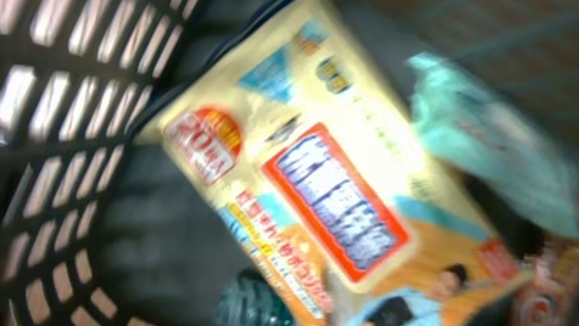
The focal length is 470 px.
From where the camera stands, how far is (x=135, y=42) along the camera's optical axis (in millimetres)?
216

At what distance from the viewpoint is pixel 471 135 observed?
0.240 m

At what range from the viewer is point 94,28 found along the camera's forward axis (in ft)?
0.582

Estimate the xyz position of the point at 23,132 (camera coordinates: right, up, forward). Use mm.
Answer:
(-88, 10, 168)

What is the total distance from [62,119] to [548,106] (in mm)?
241

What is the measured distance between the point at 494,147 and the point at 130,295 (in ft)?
0.768

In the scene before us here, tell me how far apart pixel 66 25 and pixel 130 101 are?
0.084 metres

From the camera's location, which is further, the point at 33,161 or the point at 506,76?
the point at 506,76

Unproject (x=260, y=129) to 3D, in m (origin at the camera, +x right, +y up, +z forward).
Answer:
(-0.014, 0.017, 0.251)

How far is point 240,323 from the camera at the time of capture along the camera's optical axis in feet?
0.906

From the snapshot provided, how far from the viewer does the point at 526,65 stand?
22.2 cm

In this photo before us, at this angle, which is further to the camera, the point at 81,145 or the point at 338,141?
the point at 338,141

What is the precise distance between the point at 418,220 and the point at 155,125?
5.92 inches

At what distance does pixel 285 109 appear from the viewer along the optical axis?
0.251 meters

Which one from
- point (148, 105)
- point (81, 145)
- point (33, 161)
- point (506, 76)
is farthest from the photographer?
point (148, 105)

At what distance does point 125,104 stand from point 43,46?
87mm

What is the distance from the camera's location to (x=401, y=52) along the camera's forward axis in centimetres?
28.5

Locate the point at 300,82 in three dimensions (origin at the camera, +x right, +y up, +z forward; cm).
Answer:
(0.7, 4.2, 25.2)

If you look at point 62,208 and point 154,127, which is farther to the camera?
point 154,127

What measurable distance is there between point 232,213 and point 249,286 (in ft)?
0.190

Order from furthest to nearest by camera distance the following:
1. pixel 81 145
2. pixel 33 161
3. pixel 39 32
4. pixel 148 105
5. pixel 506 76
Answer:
pixel 148 105, pixel 506 76, pixel 81 145, pixel 33 161, pixel 39 32

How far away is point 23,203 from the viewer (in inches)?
7.53

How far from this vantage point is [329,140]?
0.823 feet
